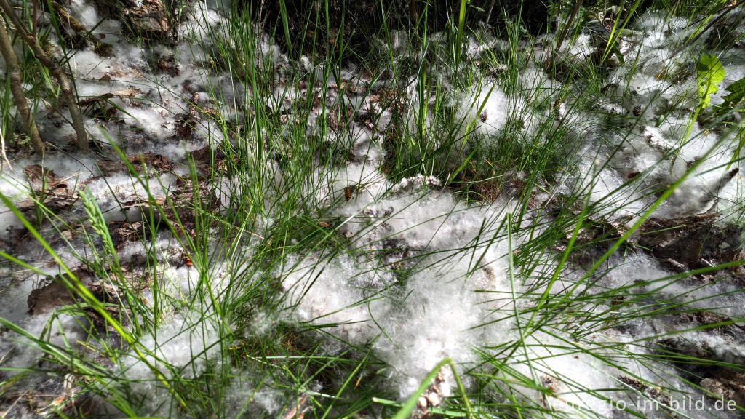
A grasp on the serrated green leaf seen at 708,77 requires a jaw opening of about 1.3 in.
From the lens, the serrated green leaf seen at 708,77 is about 22.0 in away.
